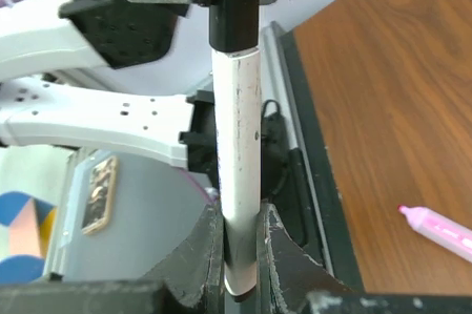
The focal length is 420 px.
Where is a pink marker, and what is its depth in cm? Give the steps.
Position in the image: (463, 242)
Edge pixels: (447, 248), (460, 225)
Size in pixels = √((460 - 447)² + (248 - 225)²) = 26 px
True size ≈ 2.2 cm
Depth = focal length × true size / size in pixels = 420 × 2.2 / 26 = 35.5 cm
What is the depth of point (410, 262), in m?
0.373
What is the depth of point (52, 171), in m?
2.565
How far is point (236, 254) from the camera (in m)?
0.128
